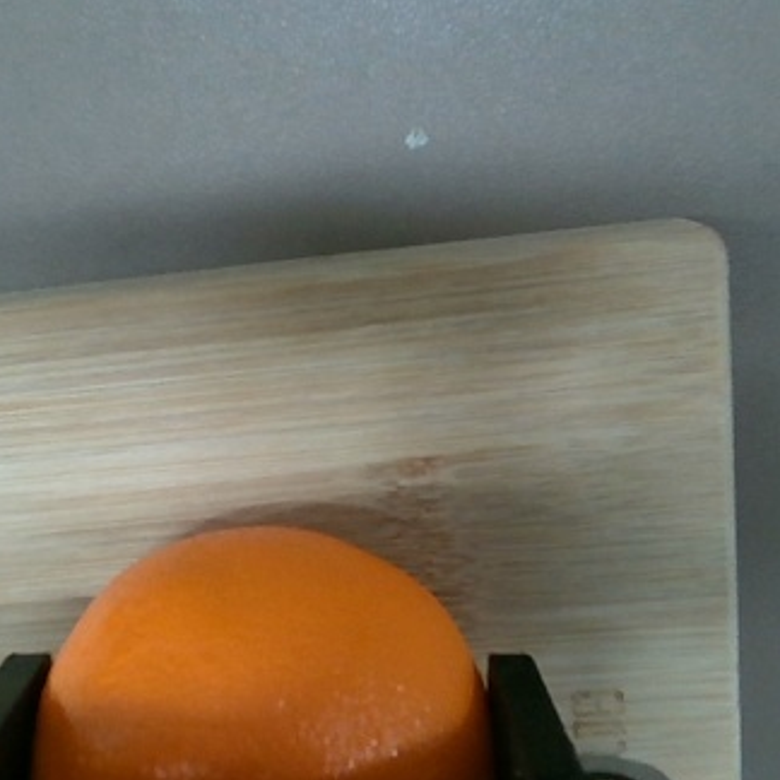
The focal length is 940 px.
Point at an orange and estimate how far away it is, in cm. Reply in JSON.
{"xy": [263, 735], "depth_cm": 12.1}
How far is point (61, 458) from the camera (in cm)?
16.8
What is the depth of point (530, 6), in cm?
15.7
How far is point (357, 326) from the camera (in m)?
0.16
